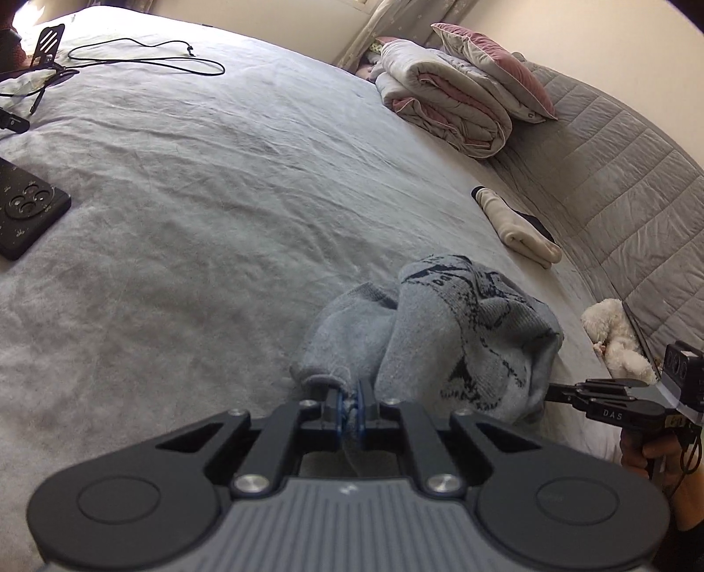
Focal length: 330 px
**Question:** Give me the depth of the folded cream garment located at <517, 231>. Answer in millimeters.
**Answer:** Roughly 599mm.

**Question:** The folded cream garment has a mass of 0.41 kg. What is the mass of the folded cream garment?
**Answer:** 0.41 kg

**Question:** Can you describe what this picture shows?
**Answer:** A black gripper holds a grey patterned knitted garment over a bed with a grey sheet, with rolled bedding and pillows at the far end and a second gripper held by a hand on the right.

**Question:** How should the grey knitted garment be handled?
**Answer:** Grip it gently to avoid snagging.

